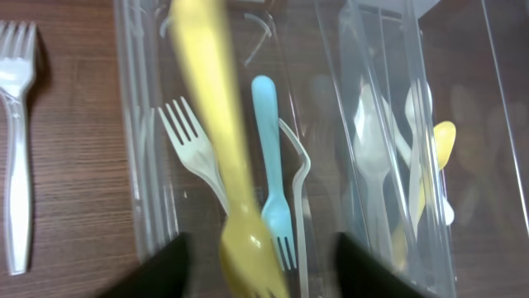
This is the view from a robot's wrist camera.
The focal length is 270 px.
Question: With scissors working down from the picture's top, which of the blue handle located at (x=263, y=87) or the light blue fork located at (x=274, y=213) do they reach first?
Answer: the blue handle

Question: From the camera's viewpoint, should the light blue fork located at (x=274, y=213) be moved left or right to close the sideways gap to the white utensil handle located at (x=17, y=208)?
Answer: left

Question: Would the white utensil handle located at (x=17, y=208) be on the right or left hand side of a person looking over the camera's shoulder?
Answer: left

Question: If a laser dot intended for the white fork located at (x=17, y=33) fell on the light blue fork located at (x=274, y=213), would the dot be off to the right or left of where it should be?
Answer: right

